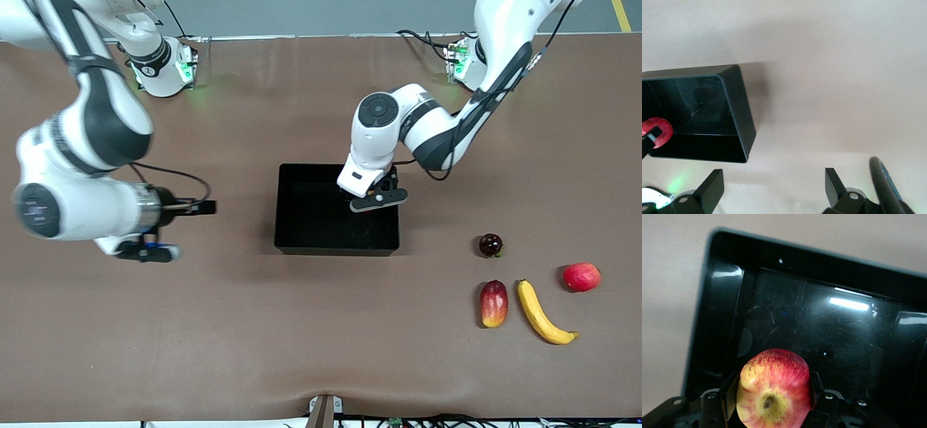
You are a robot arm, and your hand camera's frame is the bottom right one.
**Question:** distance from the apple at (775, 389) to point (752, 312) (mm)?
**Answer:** 153 millimeters.

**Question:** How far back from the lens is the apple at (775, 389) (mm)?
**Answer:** 135 millimeters.

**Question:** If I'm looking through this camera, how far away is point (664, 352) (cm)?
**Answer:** 27.5 centimeters.

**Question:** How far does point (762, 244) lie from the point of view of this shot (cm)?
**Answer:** 17.0 centimeters.

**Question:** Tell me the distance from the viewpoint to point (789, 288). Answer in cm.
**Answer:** 26.1 centimeters.

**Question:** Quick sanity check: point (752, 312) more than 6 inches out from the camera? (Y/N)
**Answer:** Y.

